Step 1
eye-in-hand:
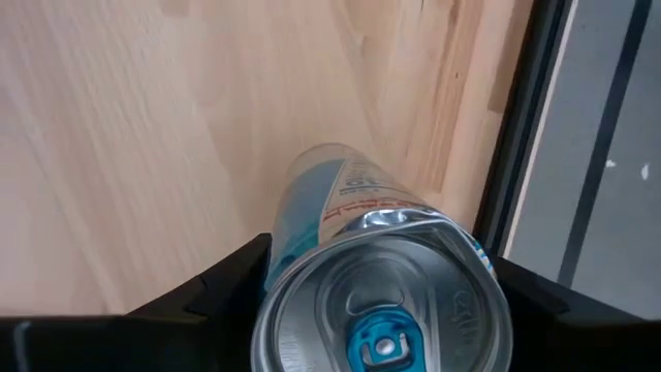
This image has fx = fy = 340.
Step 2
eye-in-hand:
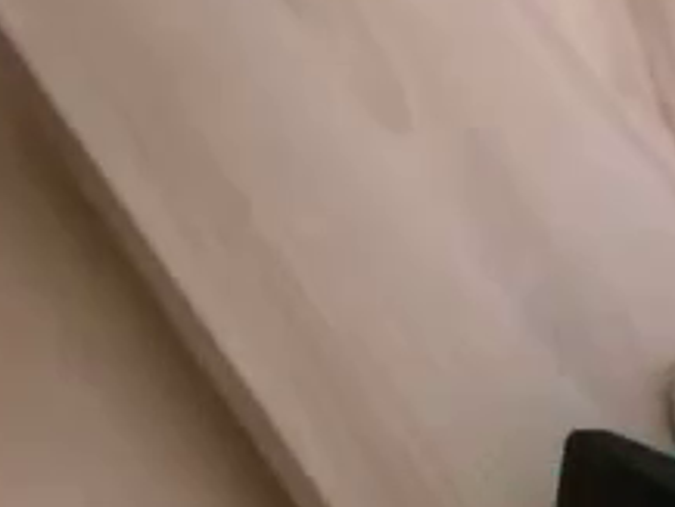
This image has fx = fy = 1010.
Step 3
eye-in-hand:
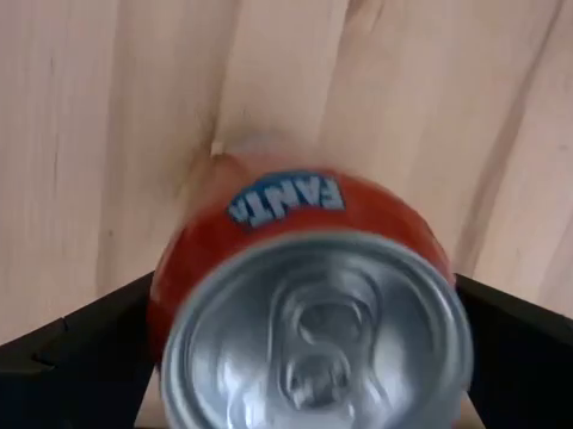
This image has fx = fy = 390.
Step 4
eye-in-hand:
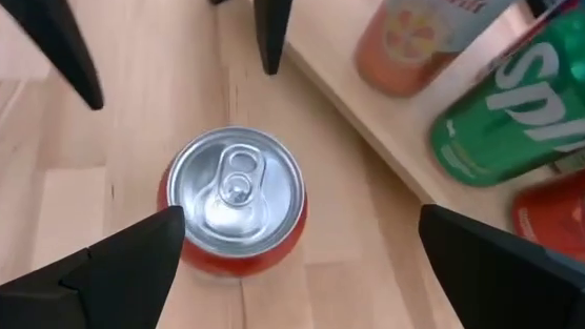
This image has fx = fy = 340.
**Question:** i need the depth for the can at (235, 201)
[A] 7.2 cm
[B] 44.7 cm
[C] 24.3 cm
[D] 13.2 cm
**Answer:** [D] 13.2 cm

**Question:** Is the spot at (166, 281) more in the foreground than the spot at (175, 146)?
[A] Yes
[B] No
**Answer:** [A] Yes

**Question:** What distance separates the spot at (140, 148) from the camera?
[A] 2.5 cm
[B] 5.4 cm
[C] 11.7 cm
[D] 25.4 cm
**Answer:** [D] 25.4 cm

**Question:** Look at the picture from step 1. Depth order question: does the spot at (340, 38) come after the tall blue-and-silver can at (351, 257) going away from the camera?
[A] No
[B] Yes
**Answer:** [B] Yes

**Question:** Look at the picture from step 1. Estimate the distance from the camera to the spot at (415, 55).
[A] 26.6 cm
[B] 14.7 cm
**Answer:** [A] 26.6 cm

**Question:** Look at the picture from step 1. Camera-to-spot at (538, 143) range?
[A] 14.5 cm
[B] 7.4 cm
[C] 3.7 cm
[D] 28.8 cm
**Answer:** [D] 28.8 cm

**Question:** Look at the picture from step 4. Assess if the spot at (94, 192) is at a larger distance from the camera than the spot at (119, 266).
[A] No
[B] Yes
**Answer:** [B] Yes

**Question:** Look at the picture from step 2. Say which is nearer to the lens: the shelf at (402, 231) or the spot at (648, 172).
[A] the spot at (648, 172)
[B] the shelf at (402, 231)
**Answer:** [B] the shelf at (402, 231)

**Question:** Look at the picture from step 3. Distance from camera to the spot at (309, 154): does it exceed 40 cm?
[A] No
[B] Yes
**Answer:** [A] No

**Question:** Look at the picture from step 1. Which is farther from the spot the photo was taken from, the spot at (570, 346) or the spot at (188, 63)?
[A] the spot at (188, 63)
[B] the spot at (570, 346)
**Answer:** [A] the spot at (188, 63)

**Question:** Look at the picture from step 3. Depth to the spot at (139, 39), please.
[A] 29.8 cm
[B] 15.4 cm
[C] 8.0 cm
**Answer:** [B] 15.4 cm

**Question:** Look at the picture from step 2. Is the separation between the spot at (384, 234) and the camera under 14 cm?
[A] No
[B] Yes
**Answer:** [A] No

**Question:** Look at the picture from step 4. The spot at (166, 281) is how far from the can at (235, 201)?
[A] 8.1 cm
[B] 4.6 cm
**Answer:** [B] 4.6 cm

